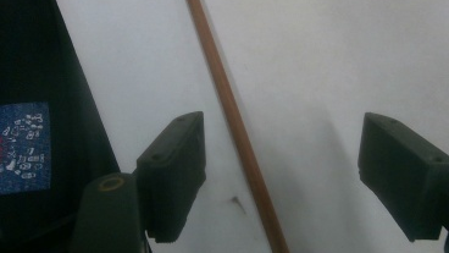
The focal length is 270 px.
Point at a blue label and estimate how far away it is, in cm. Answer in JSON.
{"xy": [23, 117], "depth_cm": 15.0}
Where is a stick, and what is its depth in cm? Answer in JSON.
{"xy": [244, 150], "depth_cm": 12.6}
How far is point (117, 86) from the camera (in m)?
0.13
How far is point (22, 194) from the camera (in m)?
0.14
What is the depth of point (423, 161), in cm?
6.7
